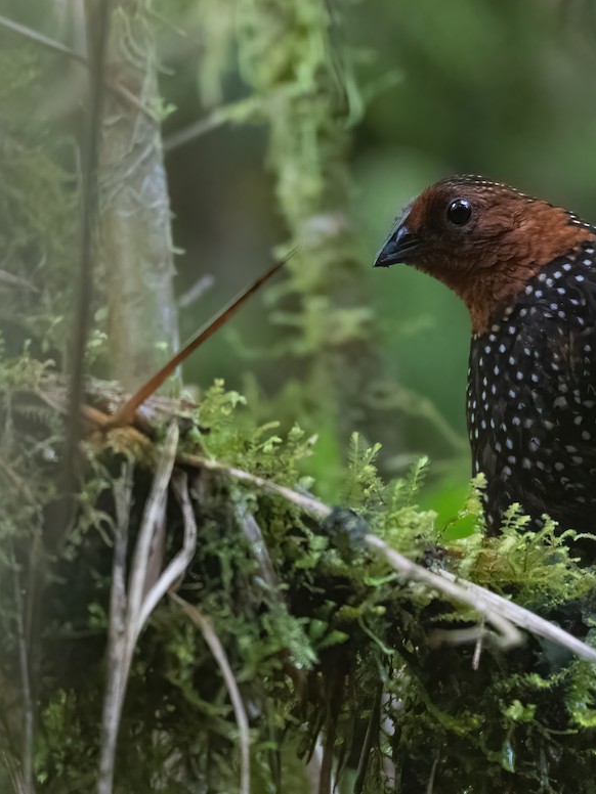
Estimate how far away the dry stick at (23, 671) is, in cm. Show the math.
Opposite edges: (18, 575), (26, 793)
Real size ≈ 5.3 cm
Size in the image = √((26 - 18)² + (793 - 575)²) = 218 px
Focal length ≈ 18970 px
Distance from the camera = focal length × real size / size in the image = 18970 × 5.3 / 218 = 461.2 cm
